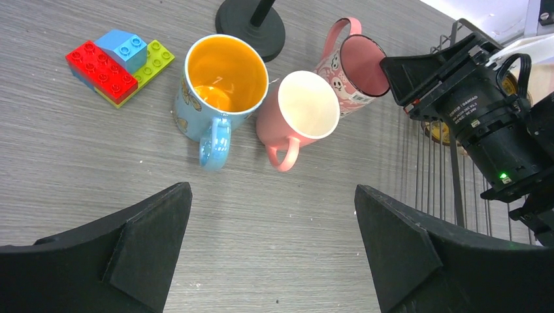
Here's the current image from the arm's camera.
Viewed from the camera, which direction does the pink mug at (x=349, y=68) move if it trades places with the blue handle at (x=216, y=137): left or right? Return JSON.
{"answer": "left"}
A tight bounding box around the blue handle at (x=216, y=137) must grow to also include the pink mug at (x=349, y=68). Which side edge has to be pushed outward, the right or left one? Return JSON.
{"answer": "right"}
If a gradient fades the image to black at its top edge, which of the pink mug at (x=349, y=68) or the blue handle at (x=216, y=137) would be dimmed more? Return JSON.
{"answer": "the pink mug"}
